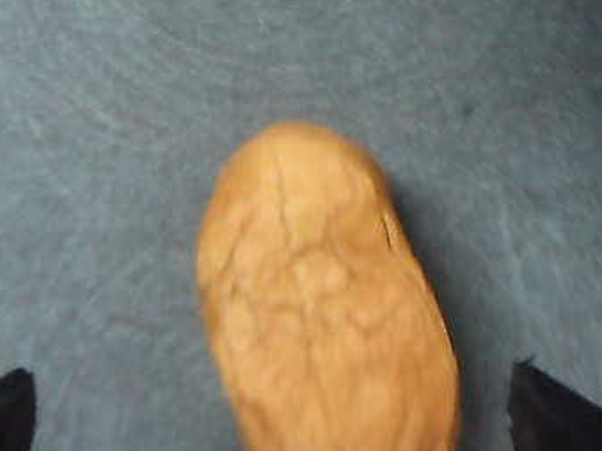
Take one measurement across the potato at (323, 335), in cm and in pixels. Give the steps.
True size ≈ 4.6 cm
Edges: (221, 369), (433, 299)
Size in pixels = √((433 − 221)² + (369 − 299)²) = 223 px
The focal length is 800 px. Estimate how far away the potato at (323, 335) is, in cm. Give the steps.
Distance from the camera = focal length × true size ÷ size in pixels = 800 × 4.6 ÷ 223 = 16.5 cm
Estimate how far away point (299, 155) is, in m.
0.174
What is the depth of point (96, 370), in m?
0.203
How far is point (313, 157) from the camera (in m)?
0.174
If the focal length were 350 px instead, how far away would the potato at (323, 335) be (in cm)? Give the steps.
Distance from the camera = focal length × true size ÷ size in pixels = 350 × 4.6 ÷ 223 = 7.2 cm
